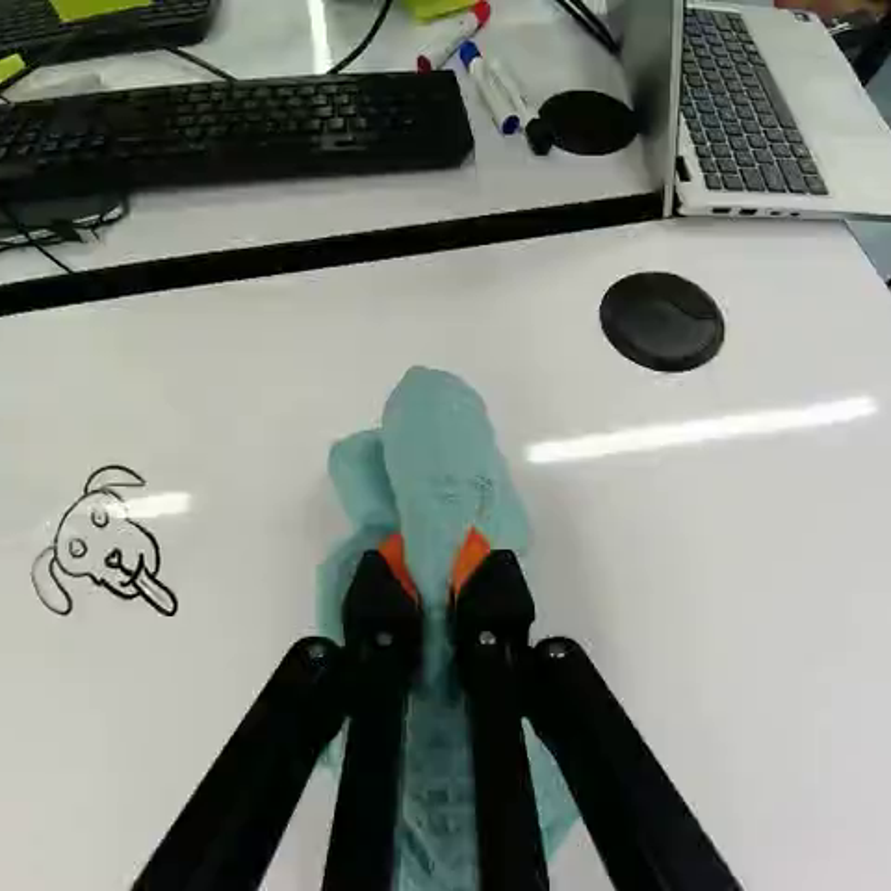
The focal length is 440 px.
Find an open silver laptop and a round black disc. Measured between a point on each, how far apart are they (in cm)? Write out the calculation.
Open silver laptop: at (888, 188), depth ~ 35.6 cm
Round black disc: at (665, 322), depth ~ 32.8 cm
Difference across the image ~ 24.3 cm
Depth difference = 35.6 - 32.8 = 2.8 cm
Total distance = sqrt(difference across the image**2 + depth difference**2) = sqrt(24.3**2 + 2.8**2) = 24.5 cm
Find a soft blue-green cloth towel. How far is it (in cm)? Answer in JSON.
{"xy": [446, 446], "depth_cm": 16.4}
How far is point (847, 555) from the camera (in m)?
0.268
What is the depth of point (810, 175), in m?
0.356
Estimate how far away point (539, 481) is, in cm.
28.7
